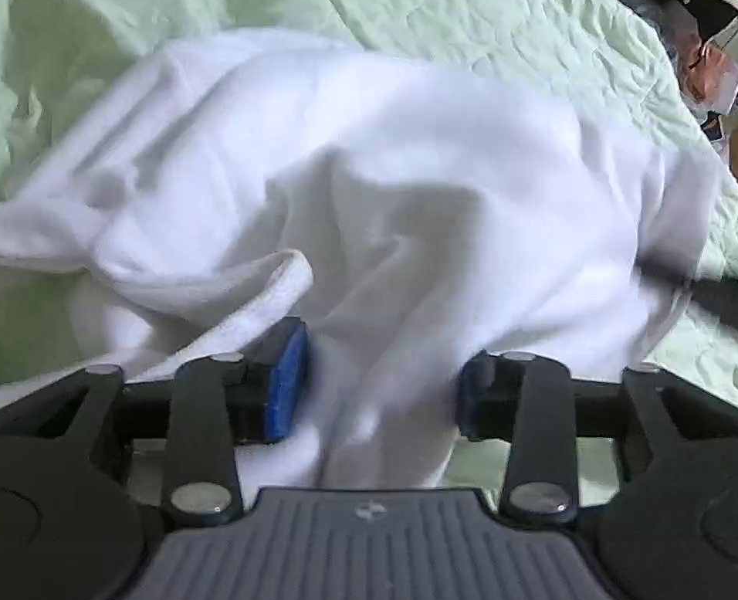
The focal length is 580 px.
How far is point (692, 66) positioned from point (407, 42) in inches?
63.33

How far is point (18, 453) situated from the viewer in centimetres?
7.1

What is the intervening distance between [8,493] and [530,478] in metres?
0.069

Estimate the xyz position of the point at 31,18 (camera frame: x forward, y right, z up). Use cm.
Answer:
(36.0, -26.9, 21.0)

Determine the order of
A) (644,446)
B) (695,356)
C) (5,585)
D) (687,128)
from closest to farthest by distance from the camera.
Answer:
(5,585)
(644,446)
(695,356)
(687,128)

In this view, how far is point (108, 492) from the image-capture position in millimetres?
67

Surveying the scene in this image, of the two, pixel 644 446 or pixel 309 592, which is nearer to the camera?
pixel 309 592

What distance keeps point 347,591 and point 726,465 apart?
5.2cm

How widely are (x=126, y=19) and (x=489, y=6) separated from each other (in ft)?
1.484

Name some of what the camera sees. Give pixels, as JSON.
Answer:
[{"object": "large white garment", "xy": [363, 184]}]

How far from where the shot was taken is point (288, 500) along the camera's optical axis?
0.235 feet

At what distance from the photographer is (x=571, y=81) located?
637 mm

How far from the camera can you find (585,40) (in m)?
0.660

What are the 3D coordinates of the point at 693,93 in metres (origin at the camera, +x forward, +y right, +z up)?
(1.670, 1.121, 0.664)

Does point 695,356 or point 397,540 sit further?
point 695,356

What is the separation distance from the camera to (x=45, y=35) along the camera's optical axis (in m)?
0.354

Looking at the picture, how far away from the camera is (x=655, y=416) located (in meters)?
0.082

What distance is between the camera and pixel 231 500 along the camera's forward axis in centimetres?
6.9
